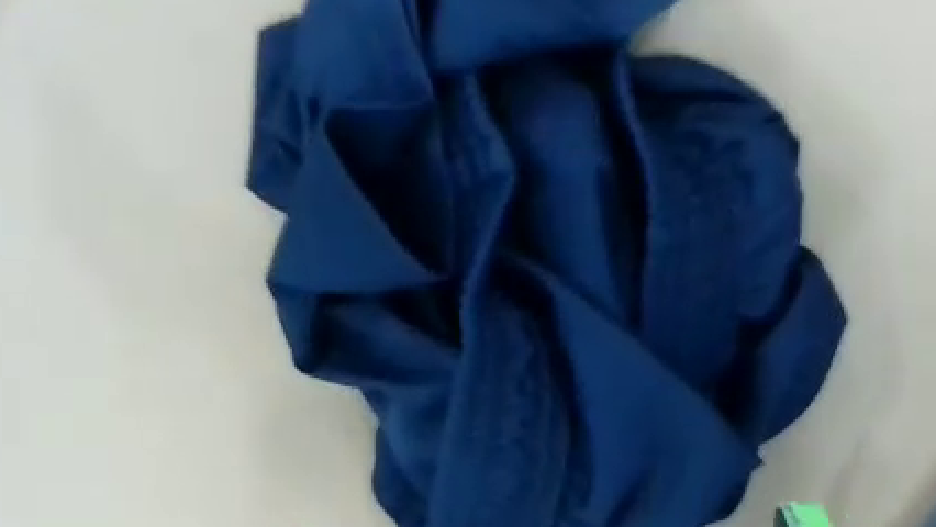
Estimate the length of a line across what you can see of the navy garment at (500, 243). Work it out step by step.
Actual size ≈ 17.0 cm
Opposite edges: (292, 353), (767, 103)
Size in the image = √((767 - 292)² + (353 - 103)²) = 537 px
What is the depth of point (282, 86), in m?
0.26
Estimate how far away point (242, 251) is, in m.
0.29
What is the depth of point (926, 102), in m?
0.26
